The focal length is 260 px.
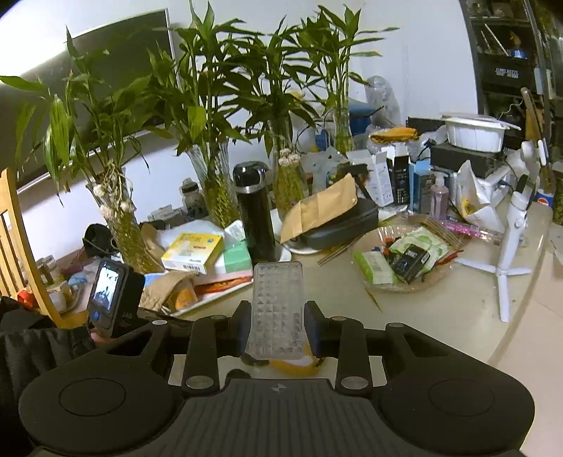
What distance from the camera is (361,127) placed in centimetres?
117.2

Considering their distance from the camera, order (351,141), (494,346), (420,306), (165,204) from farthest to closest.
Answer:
(165,204) > (351,141) > (420,306) > (494,346)

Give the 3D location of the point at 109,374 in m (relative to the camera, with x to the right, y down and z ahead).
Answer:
(-0.042, 0.033, 0.050)

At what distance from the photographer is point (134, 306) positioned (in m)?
0.27

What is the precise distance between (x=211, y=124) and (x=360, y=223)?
0.41 m

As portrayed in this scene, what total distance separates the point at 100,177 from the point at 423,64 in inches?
59.04

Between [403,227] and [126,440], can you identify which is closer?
[126,440]

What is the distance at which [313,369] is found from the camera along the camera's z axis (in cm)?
34.1

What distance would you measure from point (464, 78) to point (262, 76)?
101.6 centimetres

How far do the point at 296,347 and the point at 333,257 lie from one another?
0.51 meters

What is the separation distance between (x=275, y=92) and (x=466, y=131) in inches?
22.97

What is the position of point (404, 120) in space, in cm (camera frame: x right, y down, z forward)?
(73.2, -72.0, 128.7)

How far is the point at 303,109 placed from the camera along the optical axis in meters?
0.72

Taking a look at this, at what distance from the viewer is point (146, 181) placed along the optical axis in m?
1.03

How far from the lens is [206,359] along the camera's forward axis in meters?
0.07

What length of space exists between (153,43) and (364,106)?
1034mm

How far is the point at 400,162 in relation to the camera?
683mm

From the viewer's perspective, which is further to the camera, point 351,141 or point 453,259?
point 351,141

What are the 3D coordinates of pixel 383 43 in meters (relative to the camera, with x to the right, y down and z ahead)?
(0.606, -1.163, 1.106)

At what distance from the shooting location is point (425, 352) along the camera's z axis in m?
0.07

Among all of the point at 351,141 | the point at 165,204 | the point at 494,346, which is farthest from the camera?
the point at 165,204

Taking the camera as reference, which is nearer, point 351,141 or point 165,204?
point 351,141

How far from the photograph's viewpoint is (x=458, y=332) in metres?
0.35
